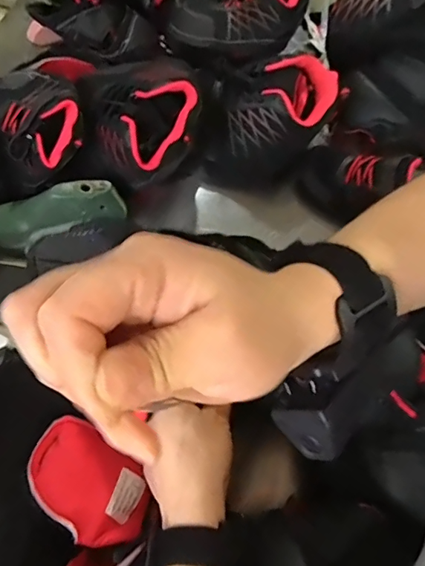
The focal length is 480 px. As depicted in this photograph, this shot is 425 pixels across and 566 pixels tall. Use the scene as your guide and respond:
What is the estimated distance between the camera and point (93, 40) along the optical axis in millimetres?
697

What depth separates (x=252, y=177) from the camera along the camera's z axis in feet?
2.167

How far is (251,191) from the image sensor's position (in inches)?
26.49

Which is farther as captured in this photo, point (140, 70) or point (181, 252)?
point (140, 70)

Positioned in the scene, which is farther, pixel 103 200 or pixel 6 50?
pixel 6 50

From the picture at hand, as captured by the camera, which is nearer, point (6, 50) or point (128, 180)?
point (128, 180)

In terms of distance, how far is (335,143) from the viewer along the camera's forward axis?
713 mm

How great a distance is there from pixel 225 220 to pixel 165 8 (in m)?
0.412

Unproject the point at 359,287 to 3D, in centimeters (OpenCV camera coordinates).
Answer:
(6.5, 0.2, 21.5)

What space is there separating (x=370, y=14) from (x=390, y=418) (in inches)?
21.44

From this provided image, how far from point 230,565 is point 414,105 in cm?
60.4

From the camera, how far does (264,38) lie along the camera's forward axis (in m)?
0.635

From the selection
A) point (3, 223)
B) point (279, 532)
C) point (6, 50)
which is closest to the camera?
point (279, 532)

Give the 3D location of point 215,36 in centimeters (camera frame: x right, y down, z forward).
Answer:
(0.3, -33.3, 65.4)

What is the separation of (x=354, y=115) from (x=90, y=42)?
39.2cm

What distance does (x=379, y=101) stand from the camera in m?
0.646

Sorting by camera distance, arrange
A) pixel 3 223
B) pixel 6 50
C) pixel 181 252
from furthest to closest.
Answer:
pixel 6 50, pixel 3 223, pixel 181 252

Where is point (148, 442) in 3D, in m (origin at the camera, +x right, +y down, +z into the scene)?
(-0.023, 0.057, 0.167)

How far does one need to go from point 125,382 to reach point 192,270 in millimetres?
42

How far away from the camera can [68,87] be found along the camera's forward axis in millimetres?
627

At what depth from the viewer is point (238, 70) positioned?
637 mm

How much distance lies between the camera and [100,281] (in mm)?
149

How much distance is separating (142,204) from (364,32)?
375 millimetres
